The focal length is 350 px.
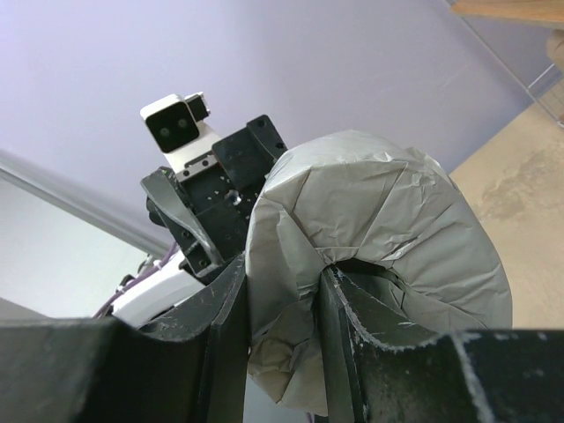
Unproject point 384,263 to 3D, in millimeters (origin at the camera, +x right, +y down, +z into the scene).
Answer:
(34, 16, 122)

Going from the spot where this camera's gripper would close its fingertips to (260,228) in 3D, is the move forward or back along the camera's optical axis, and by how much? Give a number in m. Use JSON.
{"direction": "back", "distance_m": 0.034}

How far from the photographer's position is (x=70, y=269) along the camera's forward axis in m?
2.712

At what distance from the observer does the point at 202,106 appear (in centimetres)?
33.4

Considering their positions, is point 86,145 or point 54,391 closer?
point 54,391

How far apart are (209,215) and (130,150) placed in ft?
1.626

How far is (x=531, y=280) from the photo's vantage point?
41.9 centimetres

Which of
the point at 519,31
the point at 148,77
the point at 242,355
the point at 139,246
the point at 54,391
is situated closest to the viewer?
the point at 54,391

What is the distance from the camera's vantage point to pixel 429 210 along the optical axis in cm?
11.6

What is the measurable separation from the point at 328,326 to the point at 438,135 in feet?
2.116

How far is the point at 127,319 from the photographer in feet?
1.726

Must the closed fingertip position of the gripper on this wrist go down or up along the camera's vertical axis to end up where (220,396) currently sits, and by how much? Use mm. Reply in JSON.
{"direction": "down", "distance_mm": 20}

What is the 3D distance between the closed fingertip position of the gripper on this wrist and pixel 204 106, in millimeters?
240

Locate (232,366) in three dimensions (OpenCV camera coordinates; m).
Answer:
(-0.014, 0.036, 0.084)

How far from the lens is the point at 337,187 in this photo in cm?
11.3

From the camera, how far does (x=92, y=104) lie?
2.174ft

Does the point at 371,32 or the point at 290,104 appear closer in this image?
the point at 371,32

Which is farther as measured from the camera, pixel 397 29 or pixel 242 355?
pixel 397 29

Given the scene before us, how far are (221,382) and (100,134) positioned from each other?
75.4 centimetres

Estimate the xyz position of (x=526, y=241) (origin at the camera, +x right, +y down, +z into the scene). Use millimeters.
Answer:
(312, 33, 450)

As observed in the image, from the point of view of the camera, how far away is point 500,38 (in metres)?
0.548

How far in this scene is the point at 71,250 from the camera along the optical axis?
275.0cm

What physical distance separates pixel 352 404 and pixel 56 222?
129.94 inches

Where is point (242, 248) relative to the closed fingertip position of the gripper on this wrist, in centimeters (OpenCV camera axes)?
(-4.0, 1.1, 16.3)

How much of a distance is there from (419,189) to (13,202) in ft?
11.184

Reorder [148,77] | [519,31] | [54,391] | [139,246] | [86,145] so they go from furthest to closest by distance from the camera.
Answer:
[139,246] > [86,145] > [148,77] > [519,31] > [54,391]

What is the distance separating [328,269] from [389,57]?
56.3 cm
